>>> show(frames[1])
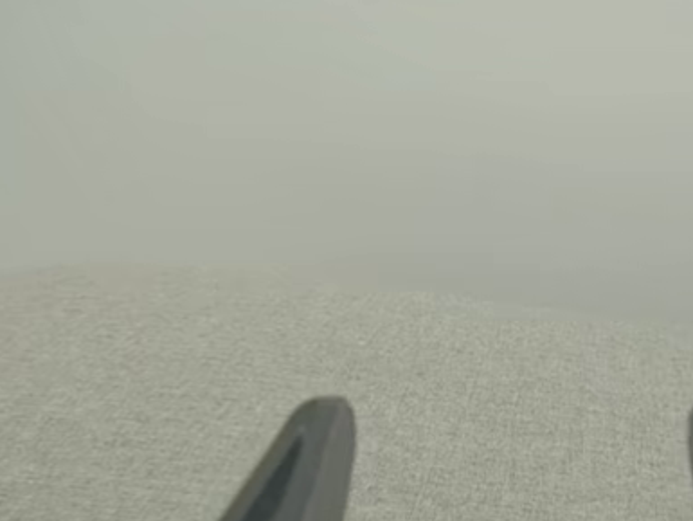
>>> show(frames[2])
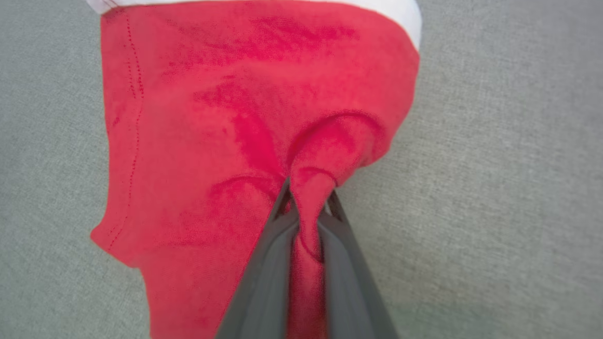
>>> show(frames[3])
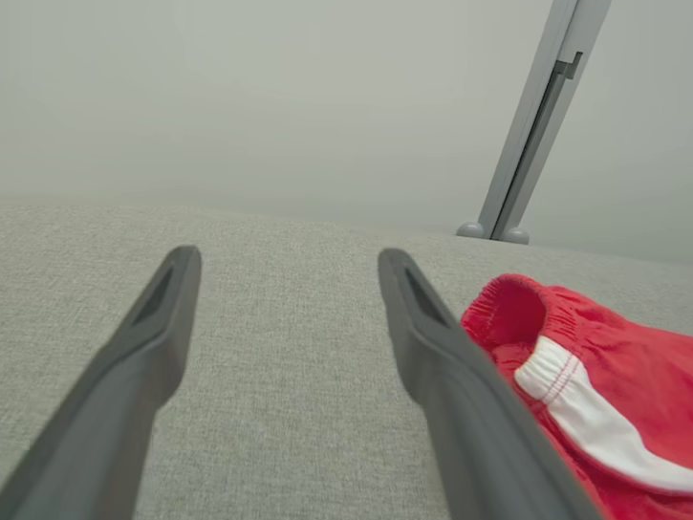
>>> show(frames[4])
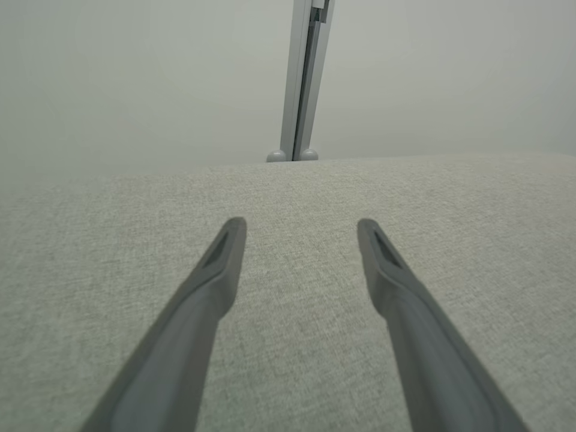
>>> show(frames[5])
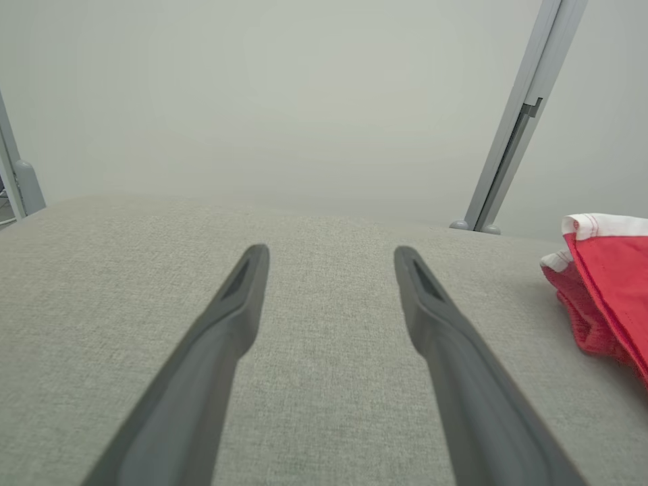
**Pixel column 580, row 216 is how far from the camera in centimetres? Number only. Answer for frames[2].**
11.9

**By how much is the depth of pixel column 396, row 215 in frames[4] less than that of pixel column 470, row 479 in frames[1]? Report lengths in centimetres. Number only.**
8.7

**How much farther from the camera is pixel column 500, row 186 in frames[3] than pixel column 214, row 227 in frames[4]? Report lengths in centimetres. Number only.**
53.1

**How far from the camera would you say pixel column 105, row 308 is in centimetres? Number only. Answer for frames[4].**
13.4

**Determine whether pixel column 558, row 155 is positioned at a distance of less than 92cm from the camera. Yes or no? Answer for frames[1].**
yes

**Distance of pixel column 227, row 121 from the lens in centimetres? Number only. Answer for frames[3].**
64.7

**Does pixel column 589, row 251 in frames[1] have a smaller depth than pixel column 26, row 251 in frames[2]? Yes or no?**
no

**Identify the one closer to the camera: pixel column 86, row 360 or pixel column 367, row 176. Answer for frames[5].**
pixel column 86, row 360

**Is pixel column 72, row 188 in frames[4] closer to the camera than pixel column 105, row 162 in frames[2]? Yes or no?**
no

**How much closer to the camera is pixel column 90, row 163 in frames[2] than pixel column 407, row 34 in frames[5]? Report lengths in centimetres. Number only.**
34.4

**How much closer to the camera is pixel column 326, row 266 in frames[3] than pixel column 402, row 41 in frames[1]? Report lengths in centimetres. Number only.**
34.8

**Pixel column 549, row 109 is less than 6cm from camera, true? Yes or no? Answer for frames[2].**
no

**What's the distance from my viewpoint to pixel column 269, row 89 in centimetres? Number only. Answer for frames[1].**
75.3

